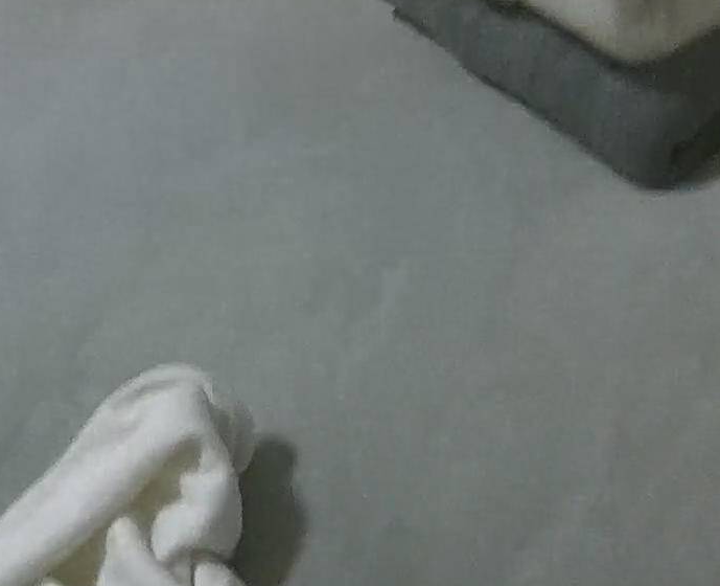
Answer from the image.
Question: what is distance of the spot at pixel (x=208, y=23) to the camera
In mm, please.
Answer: 480 mm

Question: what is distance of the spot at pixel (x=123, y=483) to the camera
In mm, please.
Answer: 163 mm

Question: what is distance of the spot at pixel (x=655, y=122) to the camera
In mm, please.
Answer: 238 mm

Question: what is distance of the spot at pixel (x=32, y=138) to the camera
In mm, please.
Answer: 445 mm

